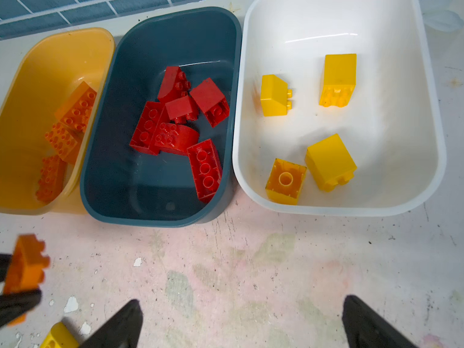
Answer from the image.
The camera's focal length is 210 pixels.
Prompt: Which is it in the photo: is the white container @ (385, 126) to the left or to the right of the yellow container @ (22, 94)?
Response: Right.

Prompt: Answer right or left: where is the white container @ (385, 126) relative to the teal container @ (120, 189) in the photo?
Response: Right.

Prompt: with the teal container @ (120, 189) as reference, is the white container @ (385, 126) up or down in the image
Response: Up.

